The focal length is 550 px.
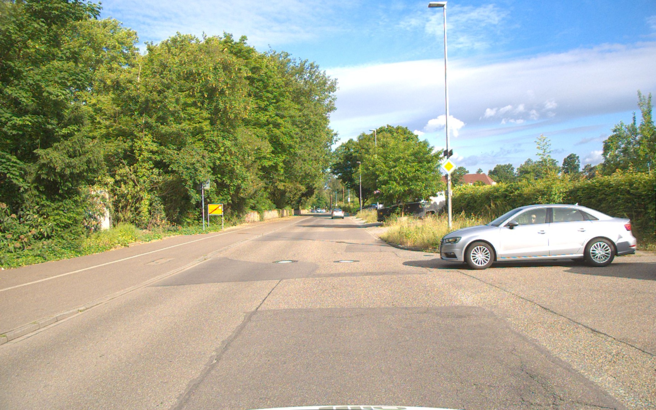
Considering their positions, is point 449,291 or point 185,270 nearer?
point 449,291

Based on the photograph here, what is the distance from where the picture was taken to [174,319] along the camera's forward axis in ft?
25.3

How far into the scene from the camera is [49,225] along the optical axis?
17.9 metres

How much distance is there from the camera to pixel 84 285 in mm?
11913

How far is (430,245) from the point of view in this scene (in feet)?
62.6

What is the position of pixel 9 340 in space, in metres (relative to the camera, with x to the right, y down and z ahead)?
(-4.27, 1.74, 7.28)

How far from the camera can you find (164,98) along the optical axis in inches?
1308

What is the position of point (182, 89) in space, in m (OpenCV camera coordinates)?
(-10.64, -7.57, 39.03)

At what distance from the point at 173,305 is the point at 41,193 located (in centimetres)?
1179

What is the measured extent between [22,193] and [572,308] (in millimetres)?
16955

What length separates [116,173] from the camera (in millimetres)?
34408

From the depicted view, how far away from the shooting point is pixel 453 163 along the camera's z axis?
19224 millimetres

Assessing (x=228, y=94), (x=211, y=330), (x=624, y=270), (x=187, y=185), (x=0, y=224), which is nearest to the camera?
(x=211, y=330)

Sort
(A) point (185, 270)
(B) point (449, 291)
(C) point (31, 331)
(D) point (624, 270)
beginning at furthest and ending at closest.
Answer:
(A) point (185, 270), (D) point (624, 270), (B) point (449, 291), (C) point (31, 331)

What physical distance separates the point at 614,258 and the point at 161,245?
17220 millimetres

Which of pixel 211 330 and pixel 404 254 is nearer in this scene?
pixel 211 330

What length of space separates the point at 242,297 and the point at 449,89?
41.5 ft

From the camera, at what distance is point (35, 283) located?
39.2 ft

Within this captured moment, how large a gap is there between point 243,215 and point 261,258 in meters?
37.8

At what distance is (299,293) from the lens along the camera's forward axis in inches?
365

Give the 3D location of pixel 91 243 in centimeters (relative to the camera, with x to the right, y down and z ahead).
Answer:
(-889, 145, 2029)

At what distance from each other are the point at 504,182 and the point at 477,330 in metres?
26.6

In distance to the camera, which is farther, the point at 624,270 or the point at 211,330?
the point at 624,270
